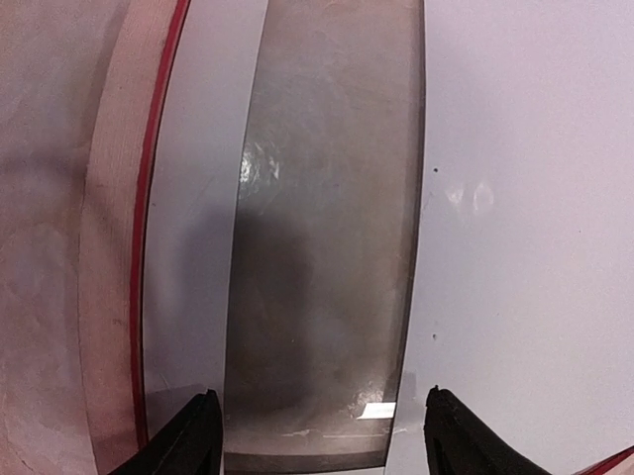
distance from the spot at (129,327) to the spot at (211,400) (cm)? Number only. Answer: 3.1
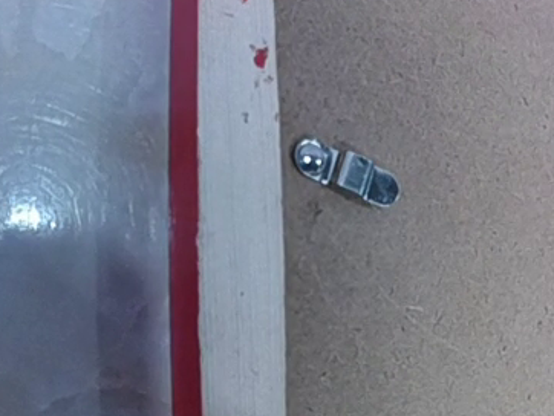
distance from the spot at (458,366) to the spot at (58,69) (cm)? Number only. Answer: 11.3
